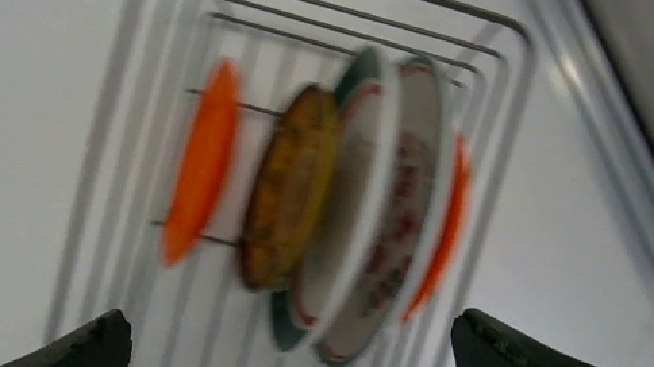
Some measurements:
To spot the orange plate at pixel (x=203, y=172) near the beginning of an edge-to-edge sweep of the photo, should the sweep begin at the right or left edge?
left
Would swinging the camera left bring the orange plate at pixel (x=203, y=172) closer to the middle of the image?
yes
